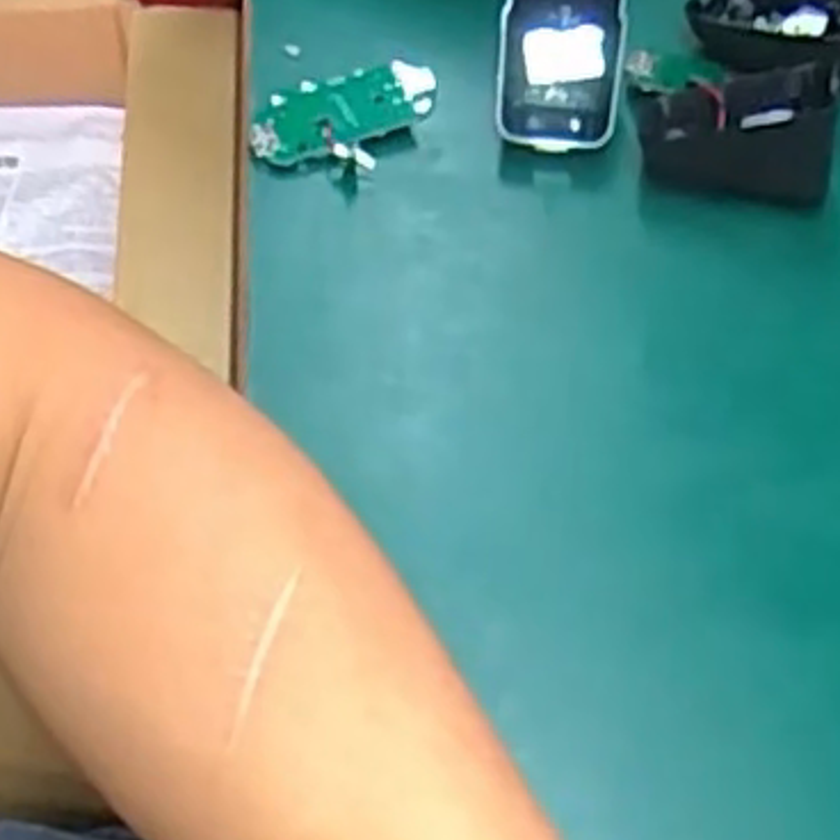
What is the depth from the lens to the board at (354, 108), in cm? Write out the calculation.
Edge pixels: (249, 142), (436, 101)
Actual span across the line of sight ≈ 7.5 cm
Apparent span = √((436 - 249)² + (142 - 101)²) = 191 px
Focal length ≈ 1380 px
Depth = focal length · actual span / apparent span = 1380 · 7.5 / 191 = 54.2 cm
